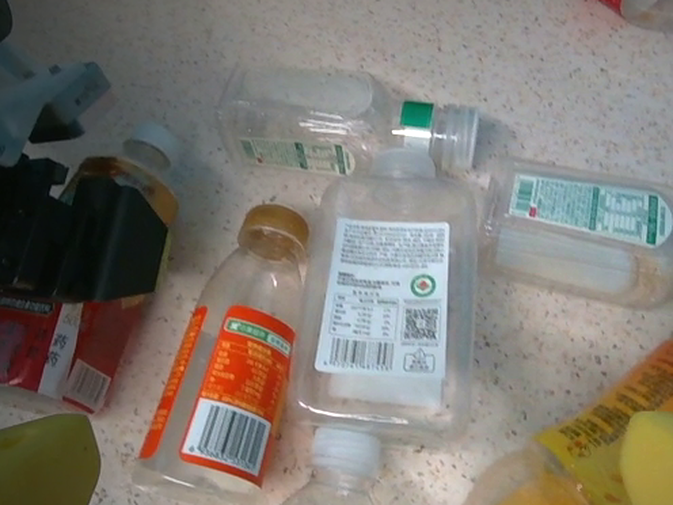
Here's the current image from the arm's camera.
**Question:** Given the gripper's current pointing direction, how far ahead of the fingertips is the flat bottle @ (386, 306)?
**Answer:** 15.1 cm

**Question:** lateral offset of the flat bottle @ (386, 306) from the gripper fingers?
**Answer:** 1.6 cm to the right

